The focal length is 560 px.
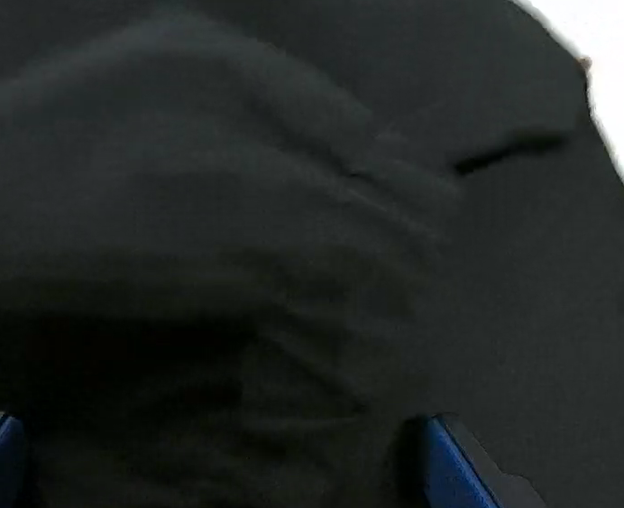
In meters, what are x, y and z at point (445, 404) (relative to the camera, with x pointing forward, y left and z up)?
(0.119, -0.031, -0.033)

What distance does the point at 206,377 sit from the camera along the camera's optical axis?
0.347 feet

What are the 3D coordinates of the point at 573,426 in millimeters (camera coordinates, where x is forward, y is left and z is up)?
(121, -65, -41)

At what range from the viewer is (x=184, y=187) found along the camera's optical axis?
0.110m

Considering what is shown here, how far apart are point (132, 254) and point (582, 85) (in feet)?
0.523

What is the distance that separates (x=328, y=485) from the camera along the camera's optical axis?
106 mm

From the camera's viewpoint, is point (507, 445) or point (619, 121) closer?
point (507, 445)

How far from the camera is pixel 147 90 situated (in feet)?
0.394

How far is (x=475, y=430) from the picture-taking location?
11.7cm

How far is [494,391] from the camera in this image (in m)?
0.123

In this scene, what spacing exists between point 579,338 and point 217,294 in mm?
95

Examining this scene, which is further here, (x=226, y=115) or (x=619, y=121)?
(x=619, y=121)

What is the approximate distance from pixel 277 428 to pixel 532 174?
10.8 cm

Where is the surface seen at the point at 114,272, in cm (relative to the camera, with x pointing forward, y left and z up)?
(10.0, 3.7, -0.4)

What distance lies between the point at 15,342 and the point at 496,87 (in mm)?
151

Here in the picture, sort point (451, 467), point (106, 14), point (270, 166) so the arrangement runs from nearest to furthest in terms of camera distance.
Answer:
point (451, 467) → point (270, 166) → point (106, 14)

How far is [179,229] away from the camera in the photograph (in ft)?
0.348

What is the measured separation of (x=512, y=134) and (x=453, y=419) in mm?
90

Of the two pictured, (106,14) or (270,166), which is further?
(106,14)

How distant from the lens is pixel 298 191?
0.119 meters

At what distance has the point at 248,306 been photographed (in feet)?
0.355

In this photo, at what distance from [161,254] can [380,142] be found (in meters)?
0.063

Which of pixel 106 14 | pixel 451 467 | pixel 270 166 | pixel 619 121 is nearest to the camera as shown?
pixel 451 467
